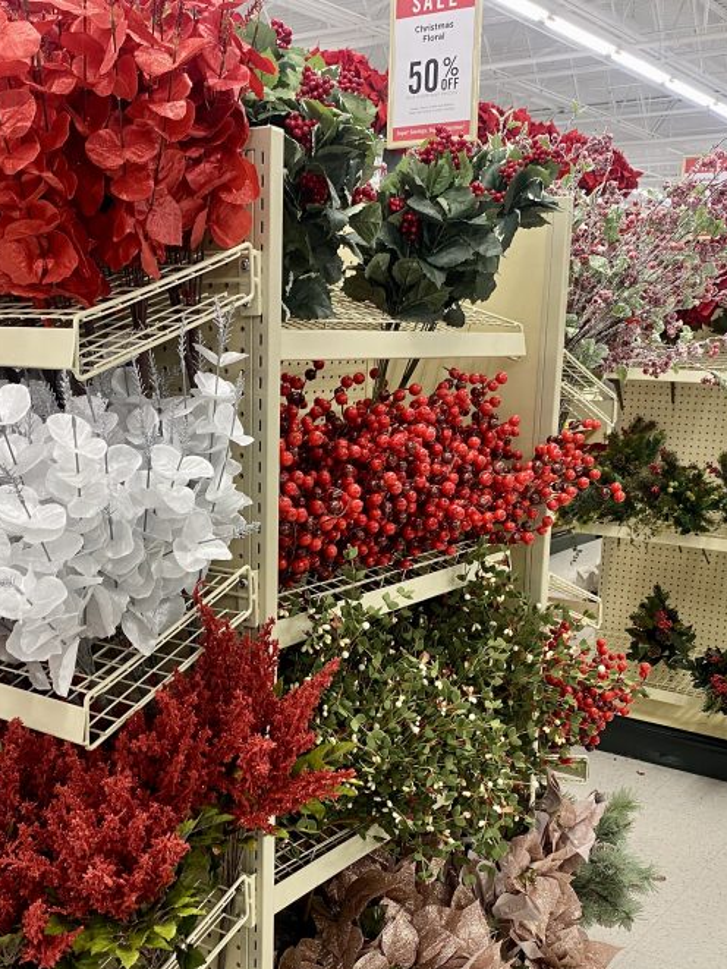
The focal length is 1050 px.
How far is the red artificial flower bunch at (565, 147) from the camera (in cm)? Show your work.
Edge pixels: (478, 124), (640, 180)
True span ≈ 36.5 cm
Span in pixels = √((640 − 478)² + (180 − 124)²) = 171 px
Distance from the camera = focal length × true span / span in pixels = 1050 × 36.5 / 171 = 224.1 cm
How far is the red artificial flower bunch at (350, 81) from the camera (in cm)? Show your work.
Edge pixels: (313, 49), (385, 130)
True span ≈ 19.2 cm
Span in pixels = √((385 − 313)² + (130 − 49)²) = 108 px
Distance from the camera = focal length × true span / span in pixels = 1050 × 19.2 / 108 = 186.7 cm
